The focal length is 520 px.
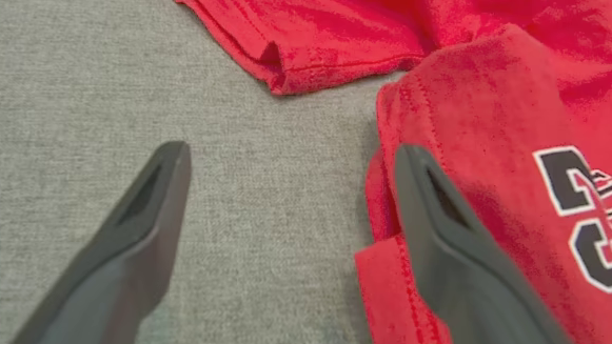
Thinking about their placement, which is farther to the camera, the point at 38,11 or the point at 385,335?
the point at 38,11

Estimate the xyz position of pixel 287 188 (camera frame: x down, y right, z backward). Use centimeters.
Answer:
(0.5, -0.6, -17.1)

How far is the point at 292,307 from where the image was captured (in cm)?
14.7

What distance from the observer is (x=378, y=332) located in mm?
138

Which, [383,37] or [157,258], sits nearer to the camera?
[157,258]

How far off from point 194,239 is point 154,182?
0.208 feet

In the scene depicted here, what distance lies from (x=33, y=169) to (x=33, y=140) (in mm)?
13

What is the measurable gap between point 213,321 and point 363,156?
0.080 meters

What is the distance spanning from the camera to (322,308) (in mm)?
149

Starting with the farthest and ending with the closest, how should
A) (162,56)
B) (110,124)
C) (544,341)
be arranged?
(162,56) > (110,124) > (544,341)

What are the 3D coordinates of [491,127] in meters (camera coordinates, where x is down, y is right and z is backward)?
(-0.013, 0.052, -0.147)

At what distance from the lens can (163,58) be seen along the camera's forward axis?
0.201 metres

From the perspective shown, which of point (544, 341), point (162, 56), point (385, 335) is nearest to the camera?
point (544, 341)

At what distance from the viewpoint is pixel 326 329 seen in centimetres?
14.5

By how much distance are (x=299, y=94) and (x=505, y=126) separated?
0.268ft

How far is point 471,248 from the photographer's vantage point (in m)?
0.083

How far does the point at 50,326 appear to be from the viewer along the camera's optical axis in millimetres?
67

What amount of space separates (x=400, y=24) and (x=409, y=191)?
0.484 feet

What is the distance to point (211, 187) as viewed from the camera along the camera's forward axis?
16.6cm

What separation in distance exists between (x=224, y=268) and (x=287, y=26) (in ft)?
0.375

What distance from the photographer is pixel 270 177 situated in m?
0.173

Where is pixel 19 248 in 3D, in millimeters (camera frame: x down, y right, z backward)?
(22, -81, -141)
